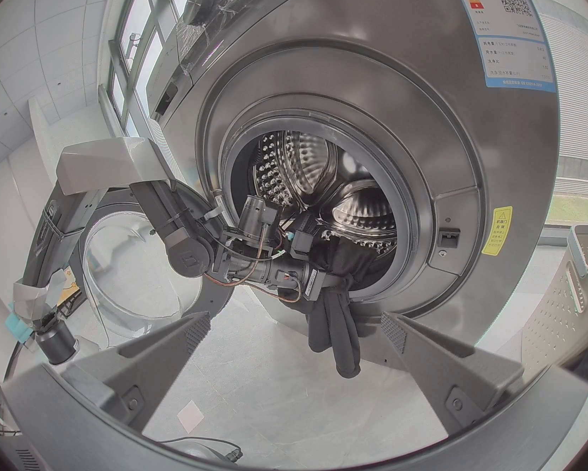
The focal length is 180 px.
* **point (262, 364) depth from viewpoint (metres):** 0.554
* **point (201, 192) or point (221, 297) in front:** point (201, 192)
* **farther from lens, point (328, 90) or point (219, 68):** point (219, 68)
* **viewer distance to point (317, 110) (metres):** 0.154
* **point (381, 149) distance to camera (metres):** 0.146
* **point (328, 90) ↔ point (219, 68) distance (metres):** 0.142
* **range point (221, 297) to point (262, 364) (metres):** 0.316
